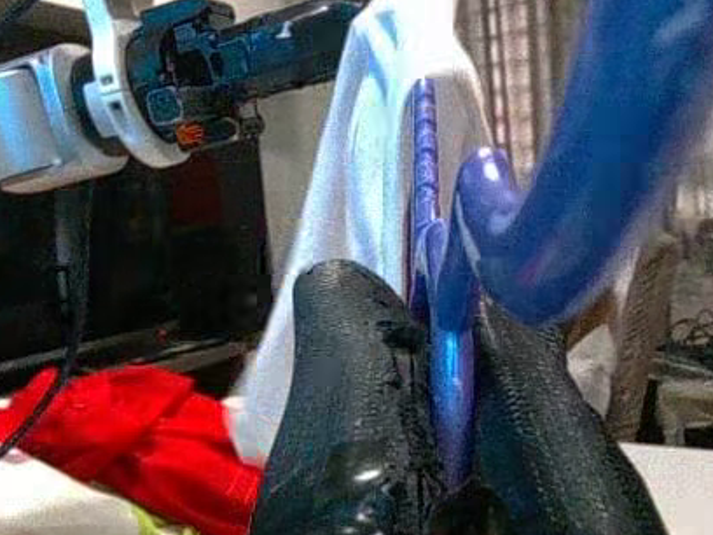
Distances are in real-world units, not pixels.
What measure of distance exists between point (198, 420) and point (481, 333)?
57.2cm

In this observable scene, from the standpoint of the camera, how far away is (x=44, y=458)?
0.512 meters

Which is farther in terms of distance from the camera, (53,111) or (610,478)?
(53,111)

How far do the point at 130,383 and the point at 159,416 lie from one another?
0.062 metres

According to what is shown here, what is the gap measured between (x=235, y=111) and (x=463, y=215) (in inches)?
10.94

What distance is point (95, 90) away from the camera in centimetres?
31.8

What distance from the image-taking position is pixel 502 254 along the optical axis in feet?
0.207

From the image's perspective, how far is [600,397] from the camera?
1.392 meters

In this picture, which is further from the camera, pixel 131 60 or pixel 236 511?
pixel 236 511

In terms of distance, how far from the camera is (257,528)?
0.202ft

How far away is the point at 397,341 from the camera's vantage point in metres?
0.072

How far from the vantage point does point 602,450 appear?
0.207 ft

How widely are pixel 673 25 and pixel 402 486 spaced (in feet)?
0.137

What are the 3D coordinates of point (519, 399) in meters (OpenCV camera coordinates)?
(0.015, 0.012, 0.066)

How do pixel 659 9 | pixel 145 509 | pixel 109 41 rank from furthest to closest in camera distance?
pixel 145 509 > pixel 109 41 > pixel 659 9

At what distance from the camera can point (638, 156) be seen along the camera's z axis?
53mm

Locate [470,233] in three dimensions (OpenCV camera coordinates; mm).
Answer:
(10, -3, 62)
